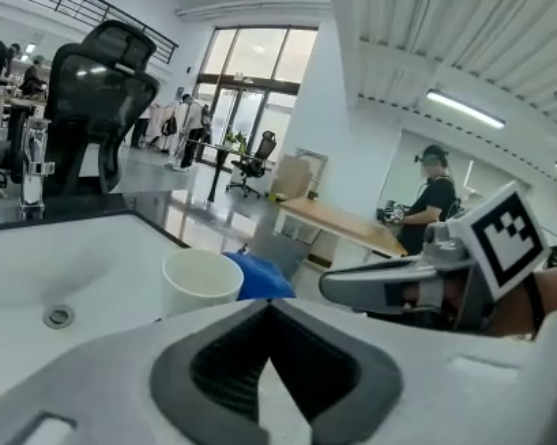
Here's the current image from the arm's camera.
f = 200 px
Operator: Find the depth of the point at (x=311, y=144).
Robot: 412 centimeters.
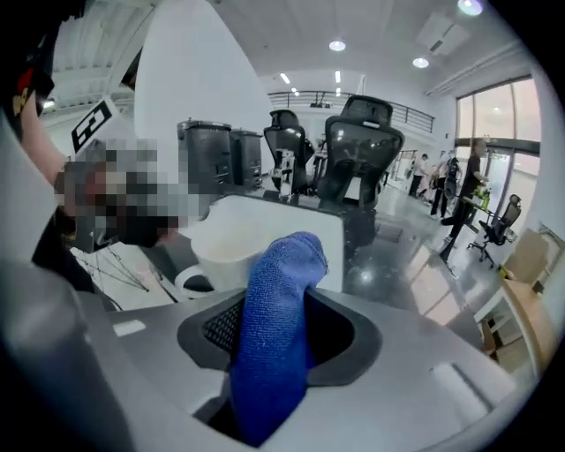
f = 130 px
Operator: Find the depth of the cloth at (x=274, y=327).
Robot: 7 centimeters.
